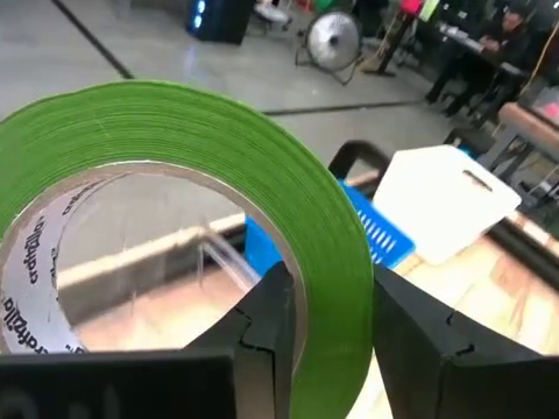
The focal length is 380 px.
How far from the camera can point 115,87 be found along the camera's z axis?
8.8 centimetres

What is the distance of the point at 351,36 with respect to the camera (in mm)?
3532

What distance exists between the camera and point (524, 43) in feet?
10.151

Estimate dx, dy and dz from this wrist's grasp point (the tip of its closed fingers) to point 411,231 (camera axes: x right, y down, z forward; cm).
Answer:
(15.1, 0.7, 35.9)

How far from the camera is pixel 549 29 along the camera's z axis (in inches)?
124.20

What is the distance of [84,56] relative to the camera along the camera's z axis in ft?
7.452

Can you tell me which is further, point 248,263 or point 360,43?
point 360,43

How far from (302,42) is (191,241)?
422.5cm

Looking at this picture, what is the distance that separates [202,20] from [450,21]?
2361 mm

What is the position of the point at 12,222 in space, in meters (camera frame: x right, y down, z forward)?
(-0.064, 0.003, 0.094)

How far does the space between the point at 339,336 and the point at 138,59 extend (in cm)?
276.7

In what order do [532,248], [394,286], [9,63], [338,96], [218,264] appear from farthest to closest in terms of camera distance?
[338,96] > [9,63] > [532,248] > [218,264] > [394,286]

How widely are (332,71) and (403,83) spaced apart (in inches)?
51.02

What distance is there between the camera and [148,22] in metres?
3.044

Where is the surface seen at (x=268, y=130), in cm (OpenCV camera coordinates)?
(-0.2, -1.8, 8.8)

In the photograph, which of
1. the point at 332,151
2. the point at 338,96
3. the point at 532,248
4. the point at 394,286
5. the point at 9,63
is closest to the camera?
the point at 394,286

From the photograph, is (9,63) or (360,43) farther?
(360,43)

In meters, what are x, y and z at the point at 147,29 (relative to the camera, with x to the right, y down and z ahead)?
(-1.004, -1.373, 2.941)

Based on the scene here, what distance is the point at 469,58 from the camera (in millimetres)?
3564

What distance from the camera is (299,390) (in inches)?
3.80

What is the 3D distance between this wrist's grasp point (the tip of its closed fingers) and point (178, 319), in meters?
0.211

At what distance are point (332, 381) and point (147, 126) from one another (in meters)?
0.077

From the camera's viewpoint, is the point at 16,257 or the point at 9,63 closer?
the point at 16,257

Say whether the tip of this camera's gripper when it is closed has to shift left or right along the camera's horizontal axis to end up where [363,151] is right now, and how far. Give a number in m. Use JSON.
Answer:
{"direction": "right", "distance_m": 0.111}

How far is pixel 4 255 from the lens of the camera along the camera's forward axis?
0.314 feet

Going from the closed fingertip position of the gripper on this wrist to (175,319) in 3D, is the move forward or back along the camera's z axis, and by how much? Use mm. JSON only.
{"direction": "forward", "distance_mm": 178}

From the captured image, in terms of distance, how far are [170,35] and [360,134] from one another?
169.3cm
